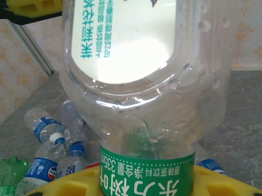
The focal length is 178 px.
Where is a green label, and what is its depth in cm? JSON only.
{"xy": [147, 181], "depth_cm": 6.0}
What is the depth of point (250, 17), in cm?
46.2
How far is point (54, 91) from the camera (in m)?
0.665
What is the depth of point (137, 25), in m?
0.056
